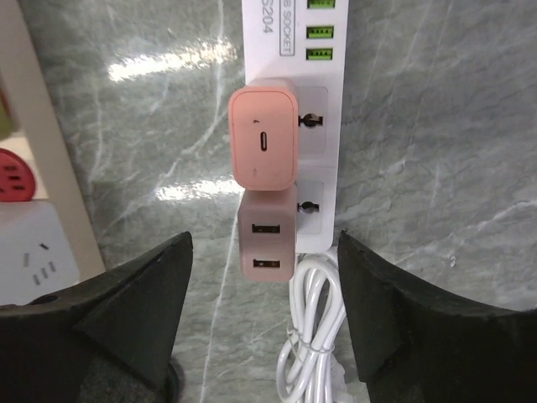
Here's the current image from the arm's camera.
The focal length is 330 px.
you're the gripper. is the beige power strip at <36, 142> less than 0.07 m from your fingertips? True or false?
False.
